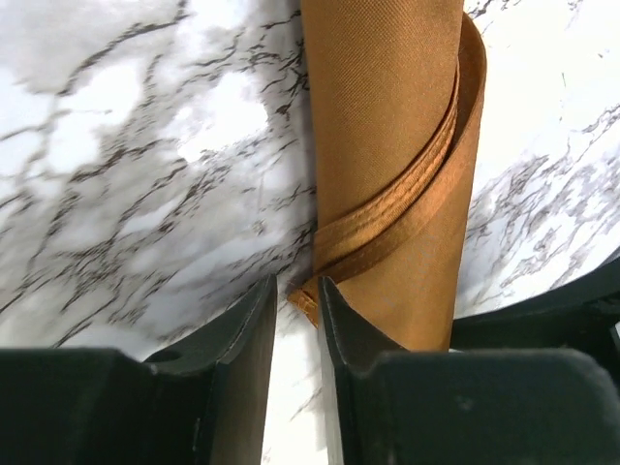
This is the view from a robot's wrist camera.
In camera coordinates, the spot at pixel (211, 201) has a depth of 126 millimetres.
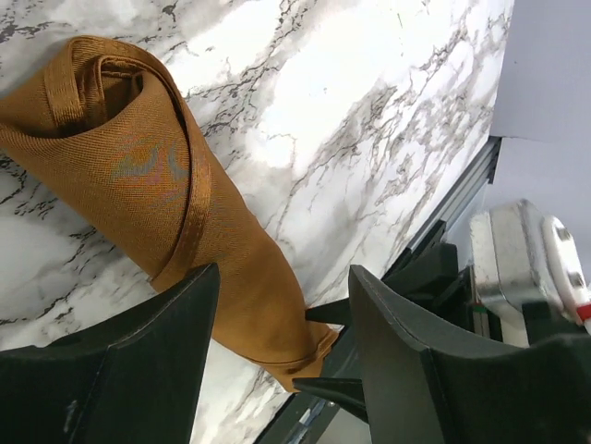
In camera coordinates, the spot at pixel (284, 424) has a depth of 350 millimetres.
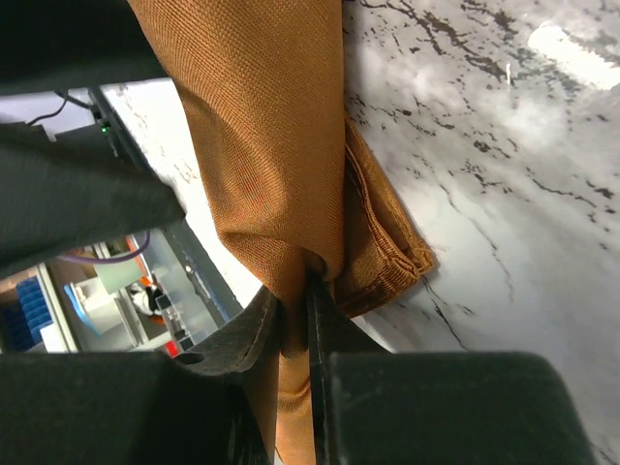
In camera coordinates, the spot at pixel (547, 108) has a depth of 61 millimetres.
